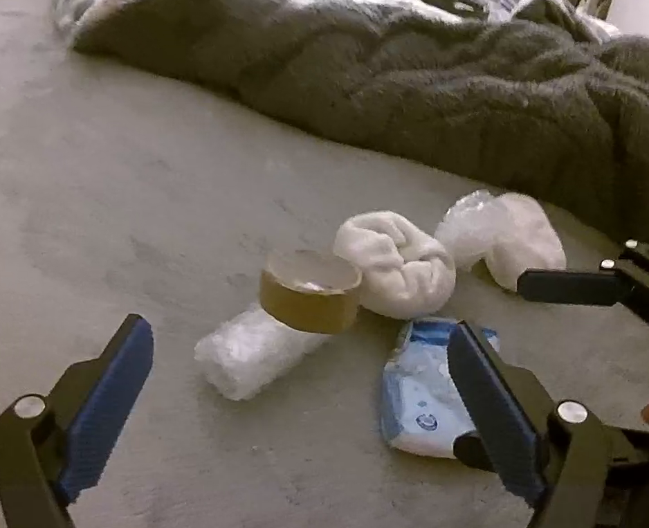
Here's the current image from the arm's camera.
What's the range from the camera to the bubble-wrap roll at (x=250, y=348) (centimeters)? 18 centimeters.
What's the range from the camera to the brown tape roll at (x=310, y=299) (centimeters)? 17 centimeters.
What's the range from the camera to the dark grey blanket at (x=440, y=75) (centimeters)? 33 centimeters.
What's the range from the camera to the bubble-wrap ball at (x=481, y=220) (centimeters)? 22 centimeters.
What's the range from the camera to point (x=403, y=128) (centimeters)? 32 centimeters.
What's the range from the camera to point (x=389, y=524) (centimeters)? 16 centimeters.
Of point (x=367, y=105) and point (x=5, y=387), which is a longer way from the camera? Point (x=367, y=105).
